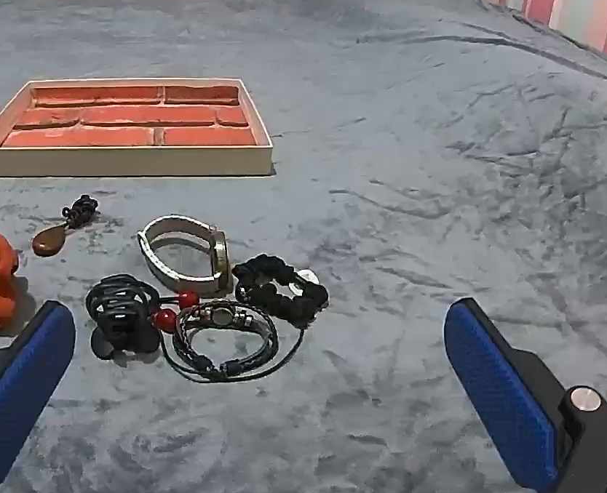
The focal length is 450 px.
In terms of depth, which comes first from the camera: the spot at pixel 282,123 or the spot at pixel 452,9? The spot at pixel 282,123.
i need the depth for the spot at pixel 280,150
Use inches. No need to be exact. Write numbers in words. Twenty-one inches.
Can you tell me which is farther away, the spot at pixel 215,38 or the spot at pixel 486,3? The spot at pixel 486,3.
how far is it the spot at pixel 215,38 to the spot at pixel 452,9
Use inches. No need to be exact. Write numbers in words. Thirty inches.
